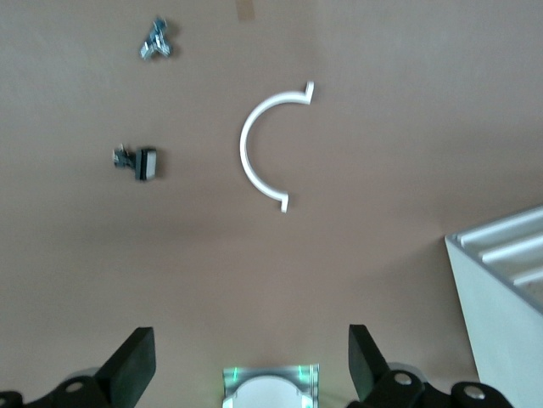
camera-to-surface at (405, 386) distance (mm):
99
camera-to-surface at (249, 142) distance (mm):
518
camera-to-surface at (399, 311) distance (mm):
622
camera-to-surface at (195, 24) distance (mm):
463
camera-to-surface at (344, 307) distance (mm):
617
